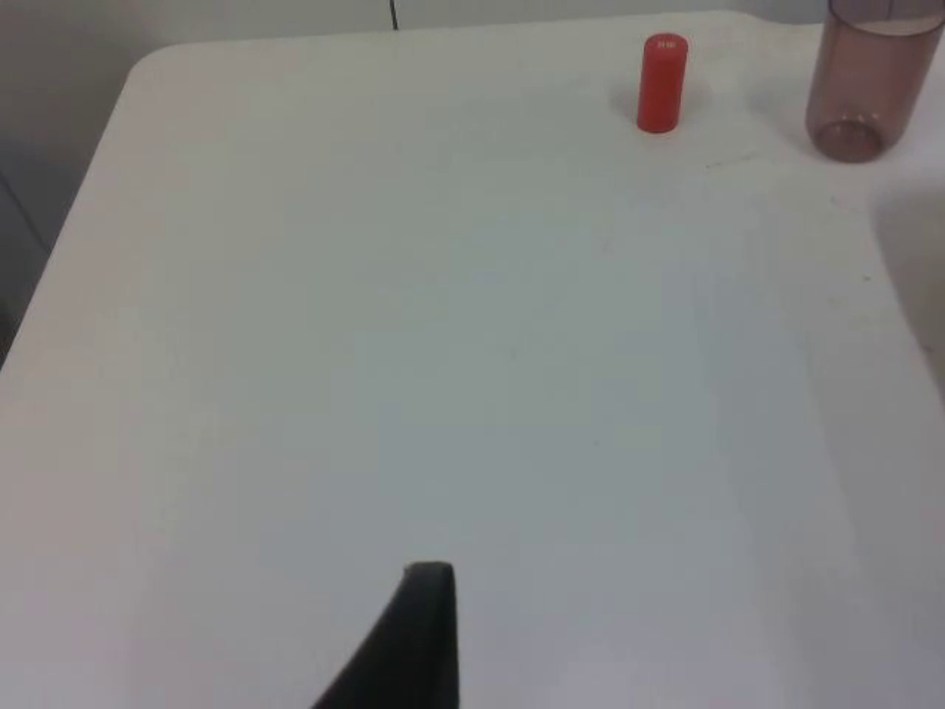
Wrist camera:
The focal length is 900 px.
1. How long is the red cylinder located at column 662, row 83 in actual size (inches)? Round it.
It measures roughly 3 inches.
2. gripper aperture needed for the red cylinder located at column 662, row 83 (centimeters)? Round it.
The red cylinder located at column 662, row 83: about 3 centimeters.
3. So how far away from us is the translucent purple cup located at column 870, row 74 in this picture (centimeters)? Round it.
The camera is 55 centimeters from the translucent purple cup located at column 870, row 74.
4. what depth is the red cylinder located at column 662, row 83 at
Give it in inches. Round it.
The red cylinder located at column 662, row 83 sits about 24 inches away.
